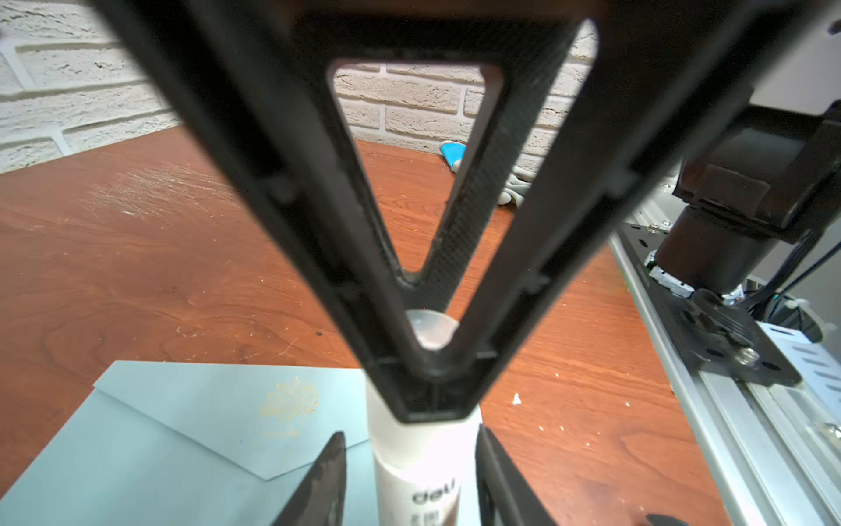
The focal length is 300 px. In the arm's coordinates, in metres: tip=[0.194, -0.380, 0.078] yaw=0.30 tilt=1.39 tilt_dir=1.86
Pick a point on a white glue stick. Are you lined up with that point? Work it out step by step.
White glue stick: pixel (425, 495)
Spot straight below the gripper: (404, 522)
Offset right in the image: about 0.003 m
Offset up in the image: about -0.018 m (as if seen from straight overhead; perspective puts the point's pixel above the landing spot)
Image right, in the arm's axes = (cos(yaw), sin(yaw)) = (cos(0.30), sin(0.30)) = (0.955, 0.296)
Image up, in the arm's axes = (-sin(yaw), cos(yaw)) = (-0.296, 0.955)
Move = offset right * image right + offset up * image up = 0.003 * (0.955, 0.296) + (-0.018) * (-0.296, 0.955) = (0.008, -0.016) m
Goal = tip + move = (0.194, -0.380) + (0.008, -0.016) = (0.202, -0.396) m
Distance to move = sqrt(0.008^2 + (-0.016)^2) = 0.018 m
Lined up (within 0.02 m)? 0.018 < 0.02, so yes
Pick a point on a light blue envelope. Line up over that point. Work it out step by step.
Light blue envelope: pixel (185, 444)
Spot straight below the gripper: (404, 522)
Offset right in the image: about -0.112 m
Offset up in the image: about 0.030 m
Image right, in the arm's axes = (cos(yaw), sin(yaw)) = (cos(0.30), sin(0.30)) = (0.955, 0.296)
Image up, in the arm's axes = (-sin(yaw), cos(yaw)) = (-0.296, 0.955)
Move = offset right * image right + offset up * image up = -0.112 * (0.955, 0.296) + 0.030 * (-0.296, 0.955) = (-0.116, -0.005) m
Goal = tip + move = (0.194, -0.380) + (-0.116, -0.005) = (0.078, -0.385) m
Distance to move = sqrt((-0.116)^2 + (-0.005)^2) = 0.116 m
Already lined up (within 0.02 m)? 0.116 >= 0.02, so no
